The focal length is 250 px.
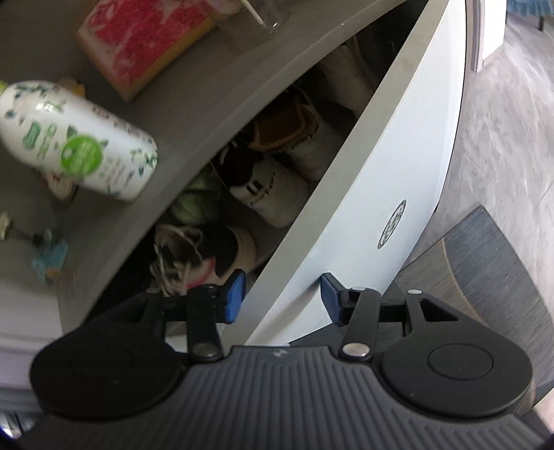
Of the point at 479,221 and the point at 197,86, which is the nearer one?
the point at 197,86

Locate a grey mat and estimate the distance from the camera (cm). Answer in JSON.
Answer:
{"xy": [485, 277], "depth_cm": 73.3}

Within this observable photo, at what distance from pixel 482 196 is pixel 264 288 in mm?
1097

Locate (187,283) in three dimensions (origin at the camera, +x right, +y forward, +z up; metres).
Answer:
(-0.139, 0.361, -0.104)

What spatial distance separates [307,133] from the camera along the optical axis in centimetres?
34.8

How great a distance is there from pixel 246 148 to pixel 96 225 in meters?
0.249

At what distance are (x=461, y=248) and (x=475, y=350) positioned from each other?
39.87 inches

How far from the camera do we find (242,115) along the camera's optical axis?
0.228m

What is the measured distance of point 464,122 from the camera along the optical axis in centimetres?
92.3

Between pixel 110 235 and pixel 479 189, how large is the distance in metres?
1.181

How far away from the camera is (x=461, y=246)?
816mm

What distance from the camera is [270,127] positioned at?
1.174ft

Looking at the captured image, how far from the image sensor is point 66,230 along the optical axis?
35.1 centimetres

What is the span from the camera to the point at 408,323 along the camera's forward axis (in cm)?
6.8

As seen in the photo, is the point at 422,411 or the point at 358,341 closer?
the point at 422,411

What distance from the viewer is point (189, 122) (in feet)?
0.815

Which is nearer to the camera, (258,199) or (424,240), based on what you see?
(258,199)

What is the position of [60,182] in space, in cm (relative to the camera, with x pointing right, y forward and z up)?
(-37.5, 32.1, 5.5)
